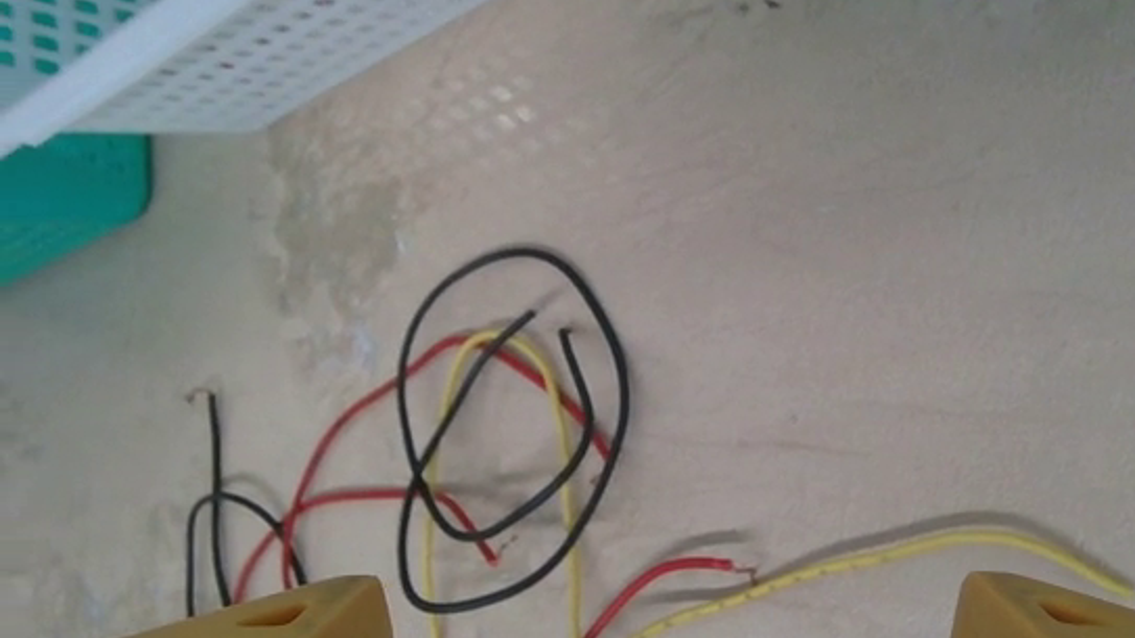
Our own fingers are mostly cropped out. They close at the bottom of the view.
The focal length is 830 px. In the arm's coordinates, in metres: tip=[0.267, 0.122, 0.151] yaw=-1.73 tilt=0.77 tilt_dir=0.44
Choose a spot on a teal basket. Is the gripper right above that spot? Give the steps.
Teal basket: at (72, 189)
Where the gripper would land: (932, 512)
Offset right in the image ≈ -0.362 m
Offset up in the image ≈ 0.128 m
Image right, in the arm's axes = (cos(yaw), sin(yaw)) = (cos(-1.73), sin(-1.73)) = (-0.159, -0.987)
Image up, in the arm's axes = (-sin(yaw), cos(yaw)) = (0.987, -0.159)
Move = offset right × image right + offset up × image up = -0.362 × (-0.159, -0.987) + 0.128 × (0.987, -0.159) = (0.184, 0.337) m
Target = tip + move = (0.267, 0.122) + (0.184, 0.337) = (0.451, 0.459) m
Length of the move = √(0.184² + 0.337²) = 0.384 m
Lined up (within 0.02 m)? 0.384 ≥ 0.02, so no
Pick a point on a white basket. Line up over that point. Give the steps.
White basket: at (136, 28)
Where the gripper would land: (932, 512)
Offset right in the image ≈ -0.192 m
Offset up in the image ≈ 0.133 m
Image right, in the arm's axes = (cos(yaw), sin(yaw)) = (cos(-1.73), sin(-1.73)) = (-0.159, -0.987)
Image up, in the arm's axes = (-sin(yaw), cos(yaw)) = (0.987, -0.159)
Move = offset right × image right + offset up × image up = -0.192 × (-0.159, -0.987) + 0.133 × (0.987, -0.159) = (0.162, 0.168) m
Target = tip + move = (0.267, 0.122) + (0.162, 0.168) = (0.429, 0.290) m
Length of the move = √(0.162² + 0.168²) = 0.233 m
Lined up to begin with (within 0.02 m)? 0.233 ≥ 0.02, so no
